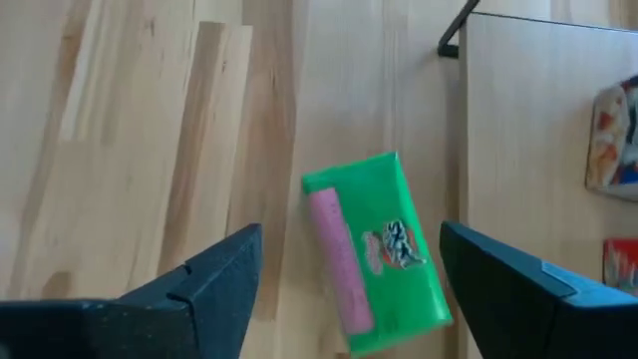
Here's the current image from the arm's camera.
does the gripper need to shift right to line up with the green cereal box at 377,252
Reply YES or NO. YES
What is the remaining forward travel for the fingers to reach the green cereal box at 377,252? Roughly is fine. Roughly 3 centimeters
